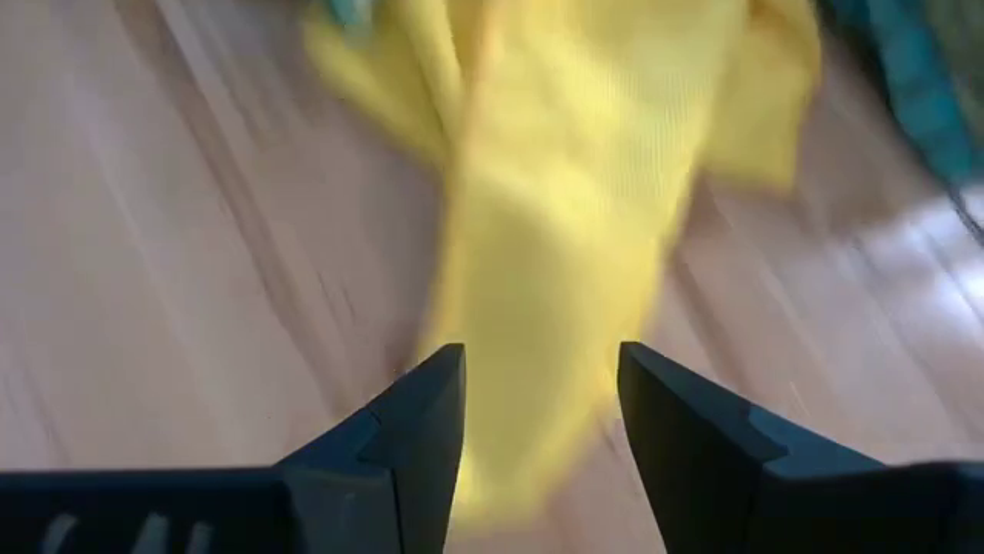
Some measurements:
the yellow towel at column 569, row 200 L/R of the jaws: Right.
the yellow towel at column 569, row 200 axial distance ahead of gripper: 3.6 in.
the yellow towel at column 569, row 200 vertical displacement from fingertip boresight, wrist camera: 0.7 in up.
